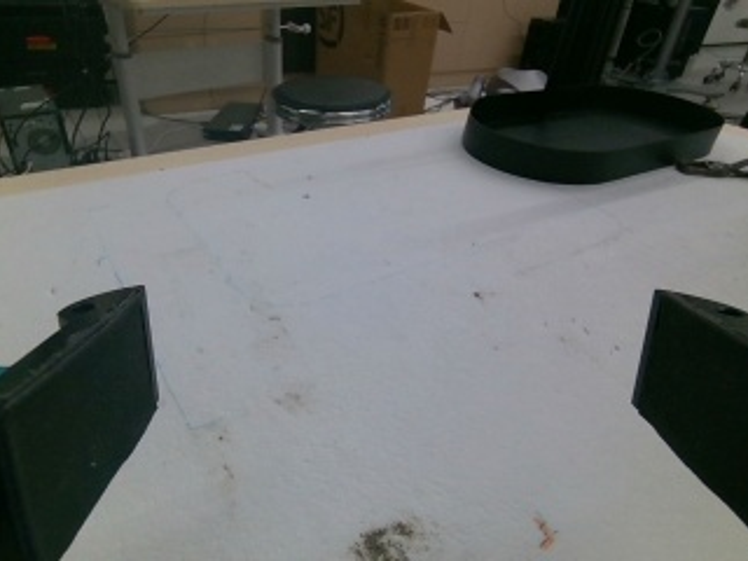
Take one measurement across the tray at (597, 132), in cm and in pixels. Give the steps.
Actual span ≈ 24.9 cm
Opposite edges: (463, 134), (718, 134)
Span in pixels = 718 - 463 = 255 px
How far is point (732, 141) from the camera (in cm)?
56.0
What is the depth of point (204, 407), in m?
0.214
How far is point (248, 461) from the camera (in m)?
0.193
